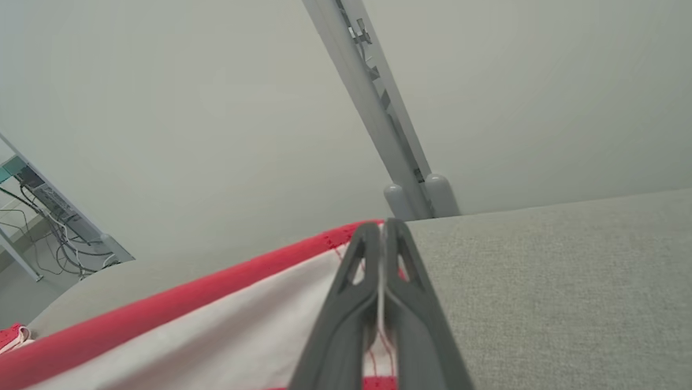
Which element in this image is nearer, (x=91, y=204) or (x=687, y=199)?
(x=687, y=199)

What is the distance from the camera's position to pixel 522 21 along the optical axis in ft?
1.43

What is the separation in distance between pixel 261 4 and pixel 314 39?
0.08 metres

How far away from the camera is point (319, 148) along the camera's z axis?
66.8 cm

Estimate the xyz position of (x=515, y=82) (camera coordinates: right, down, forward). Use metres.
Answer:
(0.217, -0.145, 0.482)

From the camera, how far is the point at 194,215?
0.94 meters

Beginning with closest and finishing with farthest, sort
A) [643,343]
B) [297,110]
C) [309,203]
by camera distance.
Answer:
1. [643,343]
2. [297,110]
3. [309,203]

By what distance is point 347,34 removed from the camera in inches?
20.95

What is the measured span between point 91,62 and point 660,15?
872 mm

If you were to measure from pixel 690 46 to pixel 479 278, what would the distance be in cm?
37.1

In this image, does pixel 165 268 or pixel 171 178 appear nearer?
pixel 165 268

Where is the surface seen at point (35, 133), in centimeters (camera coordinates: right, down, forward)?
(-73.0, -14.6, 95.0)

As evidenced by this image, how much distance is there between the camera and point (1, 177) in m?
1.42

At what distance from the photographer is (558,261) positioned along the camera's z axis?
246 mm

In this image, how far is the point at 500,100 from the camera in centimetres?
50.4

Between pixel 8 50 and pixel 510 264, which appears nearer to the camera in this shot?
pixel 510 264

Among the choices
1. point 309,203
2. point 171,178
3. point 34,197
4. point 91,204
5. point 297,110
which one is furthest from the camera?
point 34,197

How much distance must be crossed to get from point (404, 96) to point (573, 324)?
417 mm

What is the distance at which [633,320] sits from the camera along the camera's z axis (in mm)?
191

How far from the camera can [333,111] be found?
0.61 metres

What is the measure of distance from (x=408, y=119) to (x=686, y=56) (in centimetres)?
34.0

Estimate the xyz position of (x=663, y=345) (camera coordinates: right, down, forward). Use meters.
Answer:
(0.156, 0.074, 0.175)

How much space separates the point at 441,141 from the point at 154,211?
2.464ft
